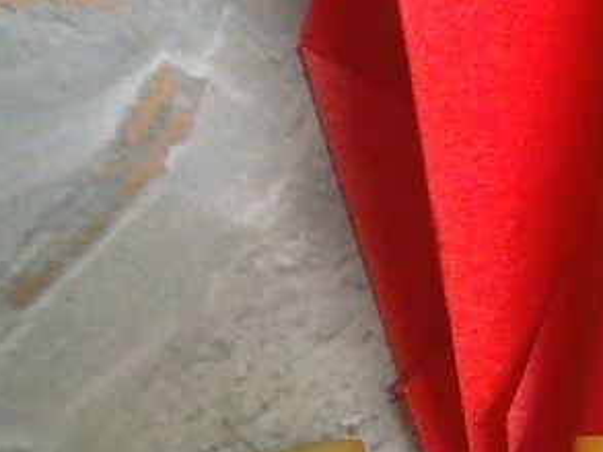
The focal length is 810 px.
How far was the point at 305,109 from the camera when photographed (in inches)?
3.22

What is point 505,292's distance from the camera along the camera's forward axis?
3.55 inches

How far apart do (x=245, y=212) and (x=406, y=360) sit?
29 millimetres

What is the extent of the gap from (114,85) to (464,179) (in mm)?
35

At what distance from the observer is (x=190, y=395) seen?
3.26 inches

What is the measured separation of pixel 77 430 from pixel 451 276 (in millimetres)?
38

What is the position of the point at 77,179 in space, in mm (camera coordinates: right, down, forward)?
(-18, -4, 71)

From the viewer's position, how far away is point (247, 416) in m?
0.09

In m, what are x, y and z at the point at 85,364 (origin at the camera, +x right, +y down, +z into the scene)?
(-0.018, 0.012, 0.076)

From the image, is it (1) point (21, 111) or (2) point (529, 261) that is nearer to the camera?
(1) point (21, 111)

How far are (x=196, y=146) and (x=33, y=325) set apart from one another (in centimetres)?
2.0

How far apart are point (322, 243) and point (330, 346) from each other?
0.01m

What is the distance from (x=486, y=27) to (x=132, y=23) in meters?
0.03

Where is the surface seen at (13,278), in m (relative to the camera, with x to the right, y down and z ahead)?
(-0.023, 0.004, 0.070)

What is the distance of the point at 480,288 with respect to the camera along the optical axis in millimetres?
88

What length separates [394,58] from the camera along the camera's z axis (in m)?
0.08

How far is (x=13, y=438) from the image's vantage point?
7.4cm

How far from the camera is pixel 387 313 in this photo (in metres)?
0.09

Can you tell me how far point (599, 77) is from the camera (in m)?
0.09
